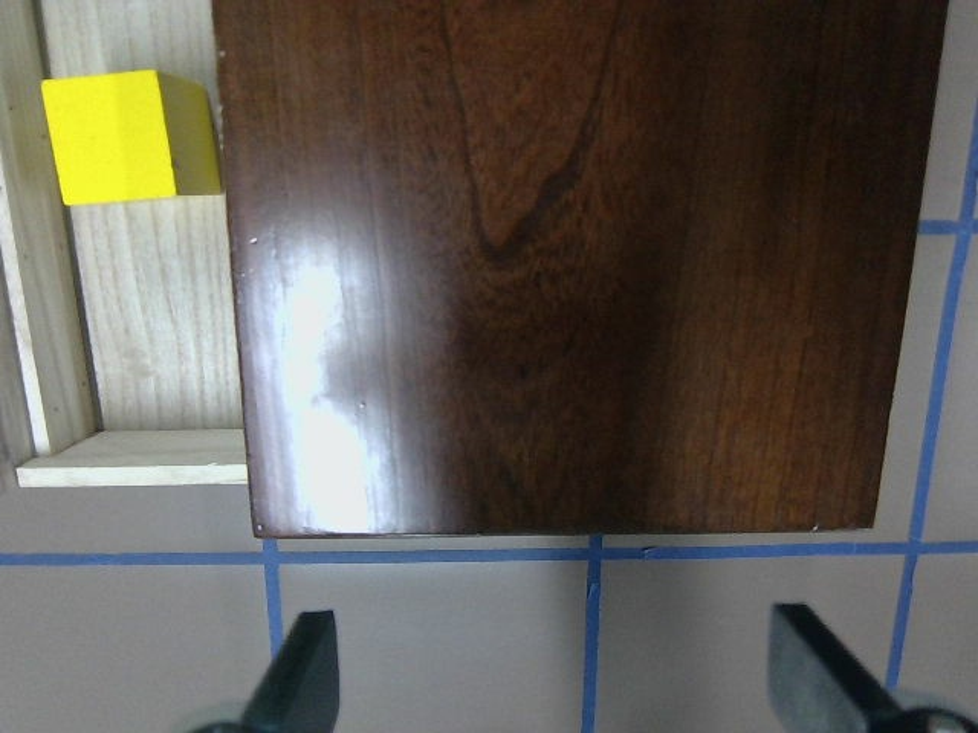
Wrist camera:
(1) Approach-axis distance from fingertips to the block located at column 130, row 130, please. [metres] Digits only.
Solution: 0.145
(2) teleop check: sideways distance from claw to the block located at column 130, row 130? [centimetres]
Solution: left 16.2
